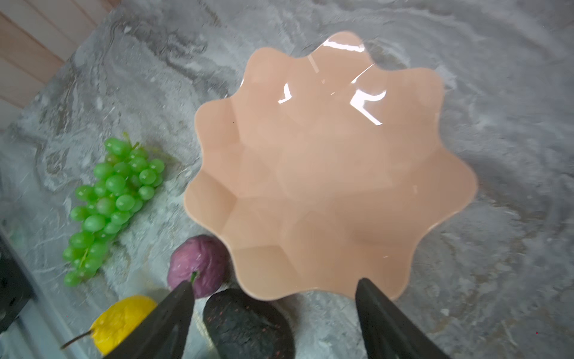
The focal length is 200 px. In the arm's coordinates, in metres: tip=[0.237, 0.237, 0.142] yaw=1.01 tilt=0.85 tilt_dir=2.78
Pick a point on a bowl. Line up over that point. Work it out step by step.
Bowl: pixel (329, 177)
Going straight down, the gripper lands at: (293, 275)
Error right in the picture ≈ 0.040 m
Error up in the picture ≈ 0.094 m
Picture right, in the arm's axes = (cos(yaw), sin(yaw)) = (cos(1.01), sin(1.01)) = (0.532, 0.847)
Picture up, in the arm's axes = (-sin(yaw), cos(yaw)) = (-0.847, 0.532)
Move = error right × picture right + error up × picture up = 0.040 × (0.532, 0.847) + 0.094 × (-0.847, 0.532) = (-0.058, 0.084) m
Goal = tip + move = (0.237, 0.237) + (-0.058, 0.084) = (0.179, 0.321) m
Length of the move = √((-0.058)² + 0.084²) = 0.102 m
Lined up to begin with (within 0.02 m)? 0.102 ≥ 0.02, so no
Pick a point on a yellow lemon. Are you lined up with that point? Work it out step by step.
Yellow lemon: pixel (120, 319)
Going straight down, the gripper lands at: (293, 275)
Error right in the picture ≈ -0.167 m
Error up in the picture ≈ -0.037 m
Picture right, in the arm's axes = (cos(yaw), sin(yaw)) = (cos(1.01), sin(1.01)) = (0.532, 0.847)
Picture up, in the arm's axes = (-sin(yaw), cos(yaw)) = (-0.847, 0.532)
Move = error right × picture right + error up × picture up = -0.167 × (0.532, 0.847) + (-0.037) × (-0.847, 0.532) = (-0.058, -0.161) m
Goal = tip + move = (0.237, 0.237) + (-0.058, -0.161) = (0.179, 0.076) m
Length of the move = √((-0.058)² + (-0.161)²) = 0.171 m
Lined up (within 0.02 m)? 0.171 ≥ 0.02, so no
